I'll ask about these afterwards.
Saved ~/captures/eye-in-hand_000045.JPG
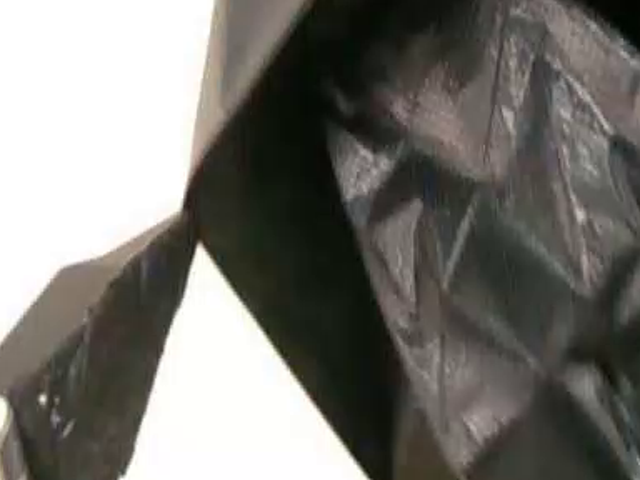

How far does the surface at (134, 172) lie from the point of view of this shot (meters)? 0.225
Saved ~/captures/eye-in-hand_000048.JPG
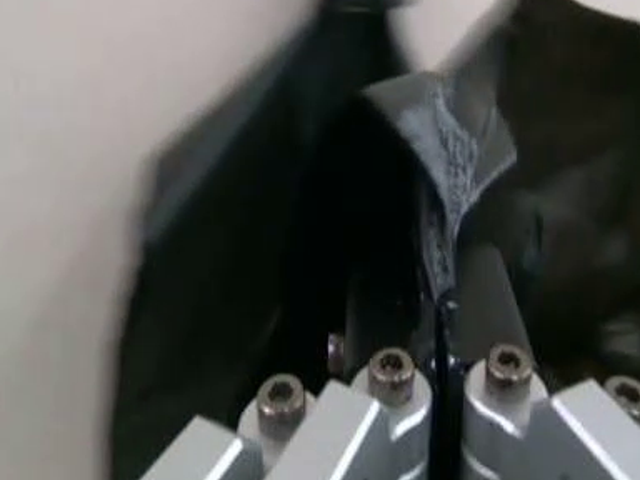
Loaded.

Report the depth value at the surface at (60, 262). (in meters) 0.356
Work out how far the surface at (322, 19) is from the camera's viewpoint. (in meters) 0.339
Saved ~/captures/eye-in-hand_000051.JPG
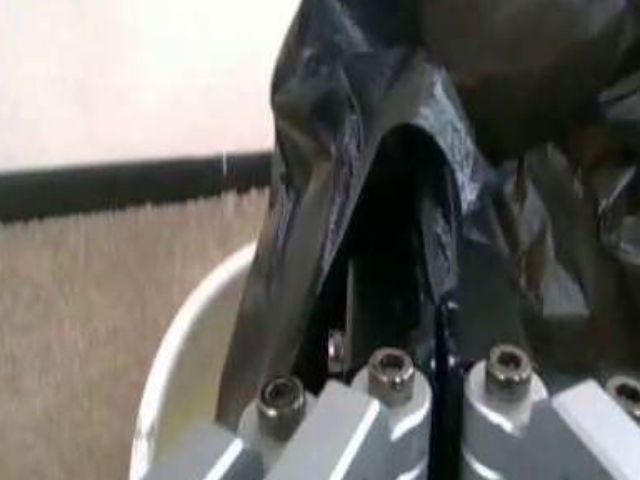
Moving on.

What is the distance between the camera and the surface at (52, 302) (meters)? 0.554
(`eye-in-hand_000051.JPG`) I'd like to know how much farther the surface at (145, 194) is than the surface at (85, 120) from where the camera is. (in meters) 0.092
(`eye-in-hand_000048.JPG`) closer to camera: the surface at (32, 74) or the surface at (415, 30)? surface at (32, 74)
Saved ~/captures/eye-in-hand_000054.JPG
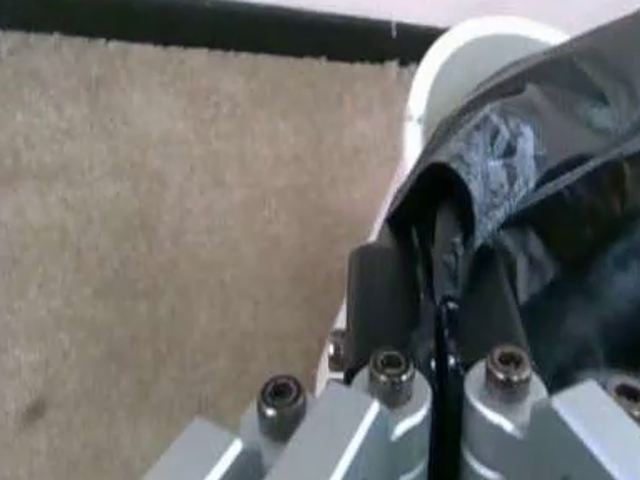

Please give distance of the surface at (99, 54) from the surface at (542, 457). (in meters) 0.587
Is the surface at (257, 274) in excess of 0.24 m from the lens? Yes.
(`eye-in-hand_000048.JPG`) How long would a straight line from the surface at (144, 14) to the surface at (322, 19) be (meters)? 0.105
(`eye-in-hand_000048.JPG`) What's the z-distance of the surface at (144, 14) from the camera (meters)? 0.323
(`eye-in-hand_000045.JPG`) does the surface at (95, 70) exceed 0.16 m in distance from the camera Yes.
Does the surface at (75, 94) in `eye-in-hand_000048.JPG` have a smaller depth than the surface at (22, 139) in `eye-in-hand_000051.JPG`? Yes.
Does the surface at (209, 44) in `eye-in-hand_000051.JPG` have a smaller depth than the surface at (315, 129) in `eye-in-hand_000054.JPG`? Yes.
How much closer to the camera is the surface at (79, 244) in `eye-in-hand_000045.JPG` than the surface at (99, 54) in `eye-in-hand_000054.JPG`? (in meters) 0.339
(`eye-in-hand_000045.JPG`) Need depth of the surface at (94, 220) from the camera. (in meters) 0.234
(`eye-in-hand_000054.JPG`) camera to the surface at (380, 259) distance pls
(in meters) 0.122
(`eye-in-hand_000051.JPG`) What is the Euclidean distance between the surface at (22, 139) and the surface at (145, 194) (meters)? 0.139
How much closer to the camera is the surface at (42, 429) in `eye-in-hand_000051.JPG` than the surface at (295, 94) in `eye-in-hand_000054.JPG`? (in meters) 0.154
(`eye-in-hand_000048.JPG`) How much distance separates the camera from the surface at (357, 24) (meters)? 0.342
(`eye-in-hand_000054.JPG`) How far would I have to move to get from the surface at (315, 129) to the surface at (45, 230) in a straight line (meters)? 0.294
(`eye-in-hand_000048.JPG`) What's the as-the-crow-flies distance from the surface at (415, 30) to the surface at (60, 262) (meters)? 0.266
